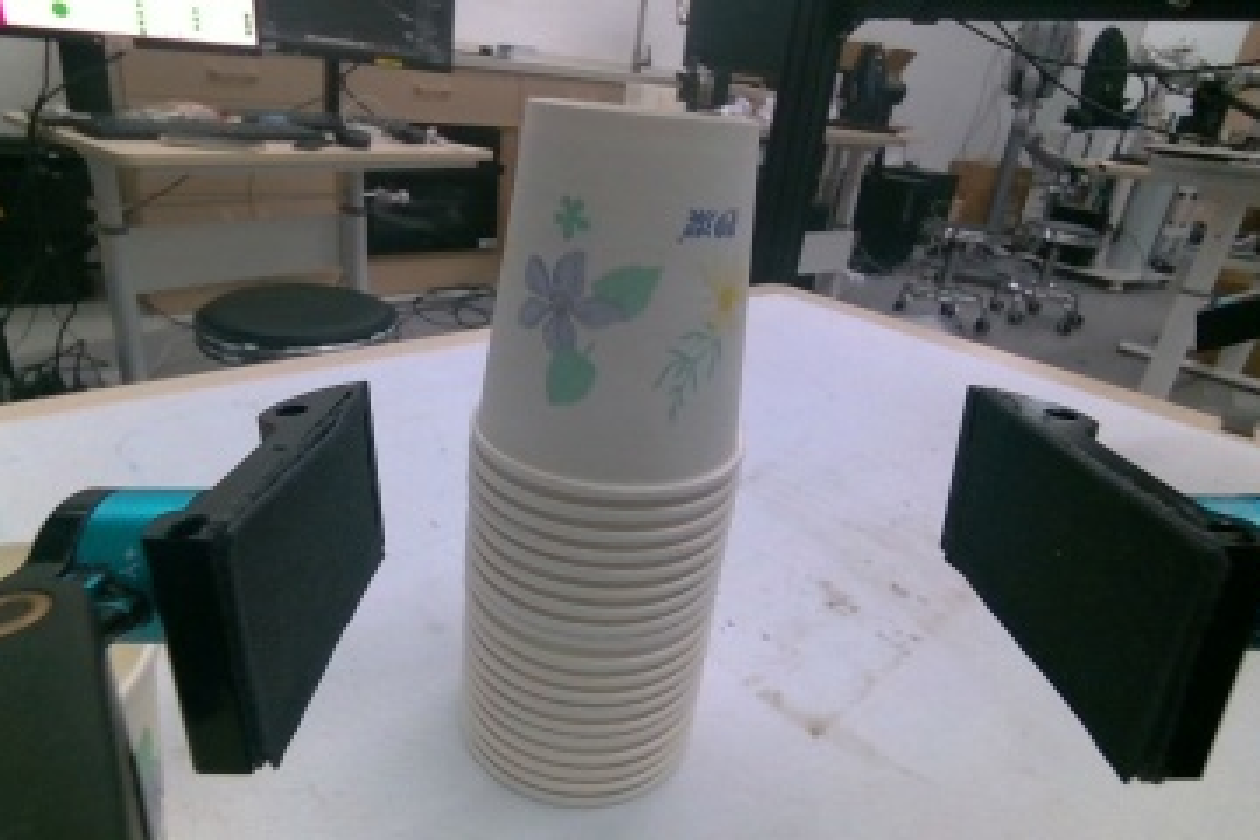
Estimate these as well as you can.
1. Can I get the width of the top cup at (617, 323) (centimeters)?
5.5 cm.
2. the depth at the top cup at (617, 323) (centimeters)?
16.1 cm.
